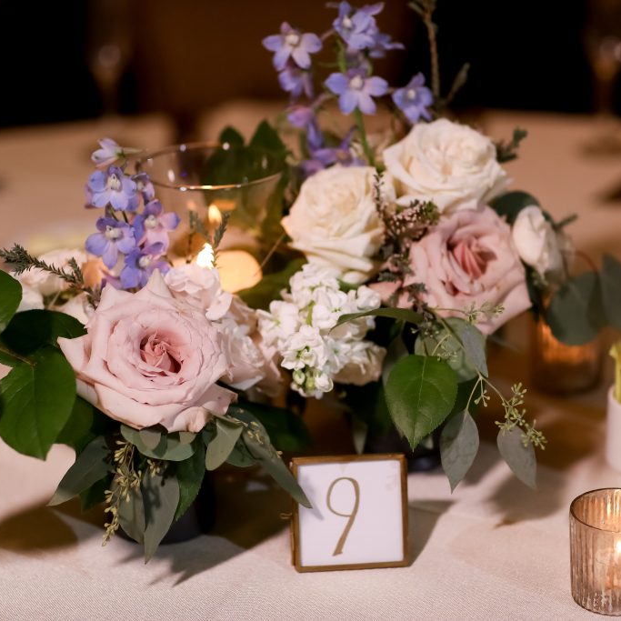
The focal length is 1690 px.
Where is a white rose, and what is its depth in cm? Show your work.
Position in the image: (445, 165)
Edges: (384, 156), (506, 176)
Apparent size = sqrt((506 - 384)^2 + (176 - 156)^2) = 124 px
Real size ≈ 8.8 cm
Depth = focal length * real size / apparent size = 1690 * 8.8 / 124 = 119.9 cm
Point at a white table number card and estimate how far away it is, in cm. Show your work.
Position in the image: (351, 513)
Edges: (307, 571), (395, 454)
Apparent size = sqrt((395 - 307)^2 + (571 - 454)^2) = 146 px
Real size ≈ 9.8 cm
Depth = focal length * real size / apparent size = 1690 * 9.8 / 146 = 113.4 cm
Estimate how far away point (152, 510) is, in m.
1.10
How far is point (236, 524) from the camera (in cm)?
120.5
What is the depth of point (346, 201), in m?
1.17
